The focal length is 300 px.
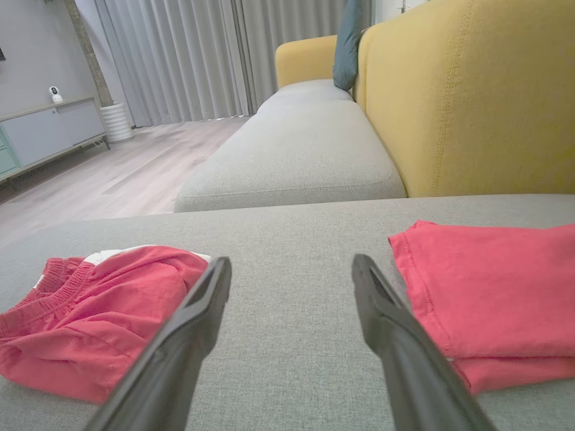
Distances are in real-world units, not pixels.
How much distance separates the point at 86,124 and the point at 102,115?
385 mm

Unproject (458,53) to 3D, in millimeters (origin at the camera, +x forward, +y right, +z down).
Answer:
(500, 276, -261)

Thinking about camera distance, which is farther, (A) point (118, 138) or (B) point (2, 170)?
(A) point (118, 138)

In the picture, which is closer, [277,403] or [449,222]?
[277,403]

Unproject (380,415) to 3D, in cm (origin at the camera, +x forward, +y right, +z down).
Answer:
(19.4, 6.4, 13.8)

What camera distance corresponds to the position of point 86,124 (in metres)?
2.757

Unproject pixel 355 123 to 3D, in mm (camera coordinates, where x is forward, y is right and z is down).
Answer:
(1076, 236, -319)

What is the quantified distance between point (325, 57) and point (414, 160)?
231.2 centimetres

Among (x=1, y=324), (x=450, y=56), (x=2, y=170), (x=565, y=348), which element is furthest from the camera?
(x=2, y=170)

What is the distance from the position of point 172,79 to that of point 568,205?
4.112 metres

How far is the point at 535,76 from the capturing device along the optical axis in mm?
476

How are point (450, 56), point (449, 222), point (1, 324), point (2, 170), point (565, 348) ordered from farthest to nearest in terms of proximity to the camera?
1. point (2, 170)
2. point (450, 56)
3. point (449, 222)
4. point (1, 324)
5. point (565, 348)

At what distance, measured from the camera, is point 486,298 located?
234mm

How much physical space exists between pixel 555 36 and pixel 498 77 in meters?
0.091

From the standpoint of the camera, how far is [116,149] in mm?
2985

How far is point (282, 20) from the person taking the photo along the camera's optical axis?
11.102ft

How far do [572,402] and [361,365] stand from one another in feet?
0.463

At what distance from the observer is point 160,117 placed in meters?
3.968

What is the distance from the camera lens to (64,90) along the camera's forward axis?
2939 millimetres

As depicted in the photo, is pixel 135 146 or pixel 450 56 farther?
pixel 135 146

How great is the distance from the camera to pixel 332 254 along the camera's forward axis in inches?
13.73

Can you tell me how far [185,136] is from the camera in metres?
3.116
